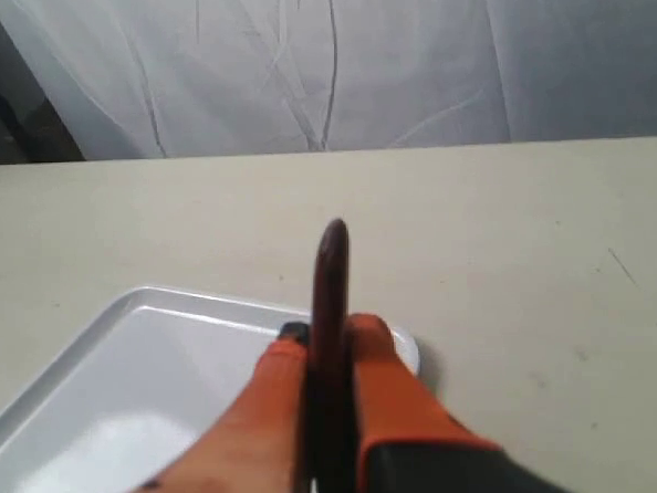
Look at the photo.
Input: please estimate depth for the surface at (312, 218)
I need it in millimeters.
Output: I'd say 456 mm.
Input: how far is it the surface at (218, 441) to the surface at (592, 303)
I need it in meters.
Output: Somewhere around 0.27 m.
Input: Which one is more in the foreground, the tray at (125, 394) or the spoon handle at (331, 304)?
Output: The spoon handle is closer to the camera.
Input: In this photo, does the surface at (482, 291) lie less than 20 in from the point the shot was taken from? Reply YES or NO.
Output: YES.
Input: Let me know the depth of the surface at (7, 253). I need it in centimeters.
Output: It's 59 cm away.
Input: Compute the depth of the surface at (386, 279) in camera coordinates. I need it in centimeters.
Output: Approximately 37 cm.
